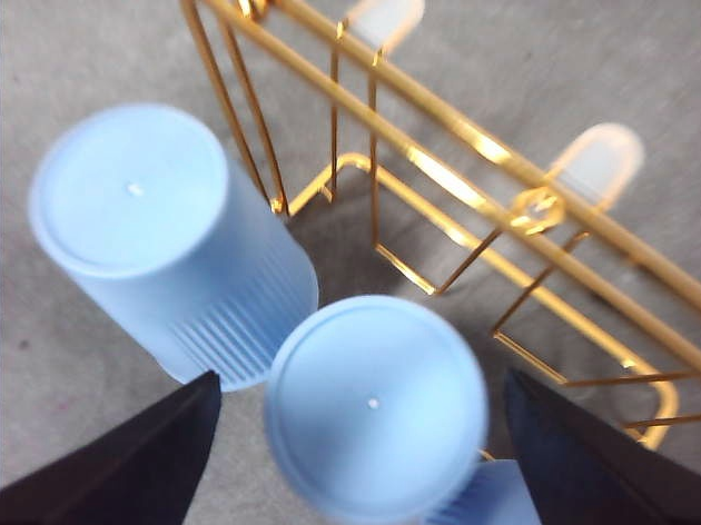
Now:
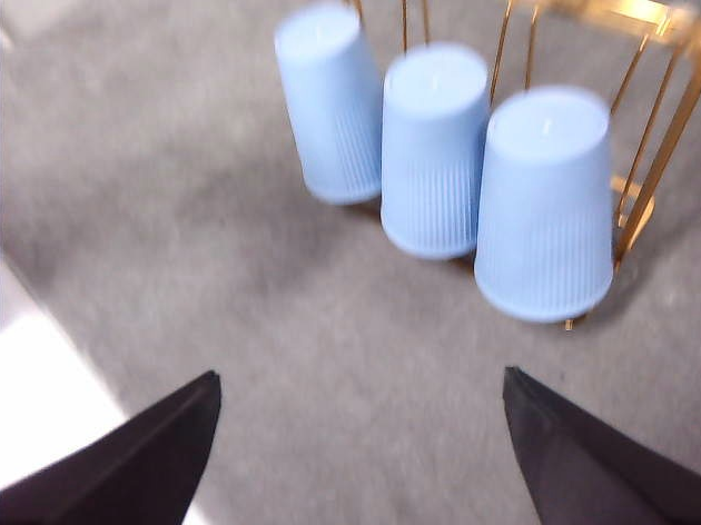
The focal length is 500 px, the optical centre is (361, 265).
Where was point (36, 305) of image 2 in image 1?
out of view
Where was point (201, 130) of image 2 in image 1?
[4, 144]
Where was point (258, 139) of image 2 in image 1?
hidden
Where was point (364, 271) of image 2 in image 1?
[245, 470]
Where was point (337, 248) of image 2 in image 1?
hidden
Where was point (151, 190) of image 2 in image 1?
out of view
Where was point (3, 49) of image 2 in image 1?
out of view
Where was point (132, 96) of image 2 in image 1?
out of view
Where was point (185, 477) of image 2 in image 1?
on the gripper
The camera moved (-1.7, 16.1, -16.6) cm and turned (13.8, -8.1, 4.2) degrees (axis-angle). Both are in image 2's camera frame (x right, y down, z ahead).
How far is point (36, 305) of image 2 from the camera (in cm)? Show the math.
Same point in image 1: out of view, so can't triangulate
Depth by eye ≈ 44.1 cm
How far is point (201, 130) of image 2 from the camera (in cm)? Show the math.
Same point in image 1: (4, 144)
Lens distortion: small
Without the rotation = (4, 144) rotated by (-13.8, 8.1, -4.2) degrees = (105, 293)
Shift in y = 293 − 130 = 163 px
Pixels from centre = 293 − 265 = 28 px
Depth = (focal length × move down − pixels from centre × move ahead) / shift = (500 × 16.1 − 28 × (-16.6)) / 163 = (8050 − (-464.8)) / 163 = 8514.8 / 163 = 52.2 cm
